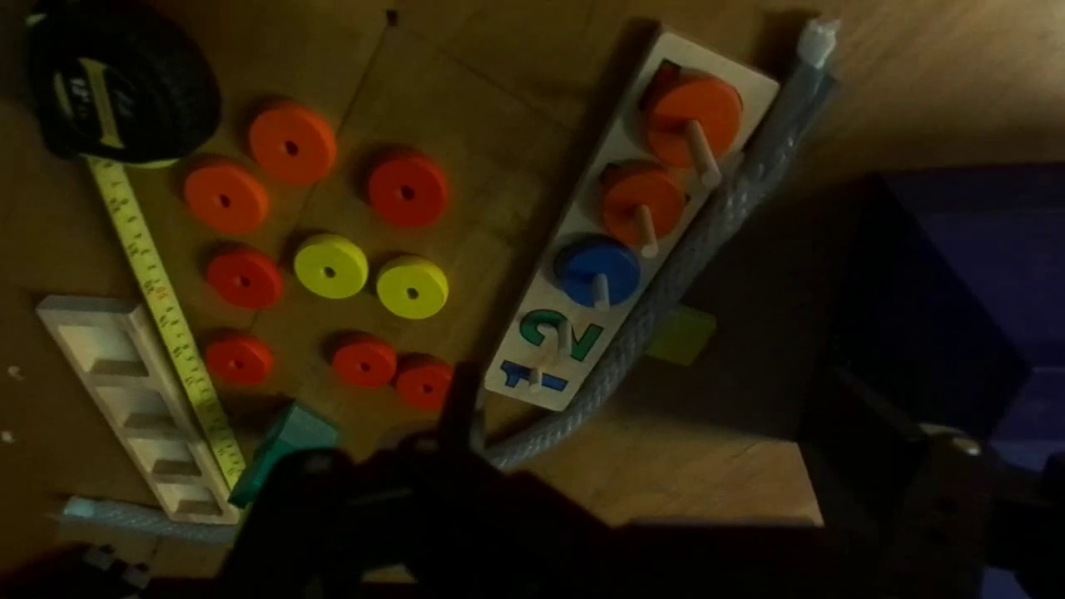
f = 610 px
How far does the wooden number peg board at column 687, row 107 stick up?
5.5 cm

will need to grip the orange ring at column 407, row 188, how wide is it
3.7 cm

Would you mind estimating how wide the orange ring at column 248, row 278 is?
3.7 cm

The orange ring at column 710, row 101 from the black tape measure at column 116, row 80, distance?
22.3 cm

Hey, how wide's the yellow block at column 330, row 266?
3.6 cm

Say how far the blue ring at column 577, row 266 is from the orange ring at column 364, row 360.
14.9 cm

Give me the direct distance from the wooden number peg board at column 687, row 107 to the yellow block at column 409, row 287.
16.4 cm

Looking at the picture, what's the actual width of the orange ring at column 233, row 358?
3.9 cm

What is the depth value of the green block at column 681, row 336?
32.5 cm

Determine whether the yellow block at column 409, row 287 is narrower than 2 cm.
no

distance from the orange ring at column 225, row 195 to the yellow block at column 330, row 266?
5.9 cm

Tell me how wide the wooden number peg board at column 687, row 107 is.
5.4 cm

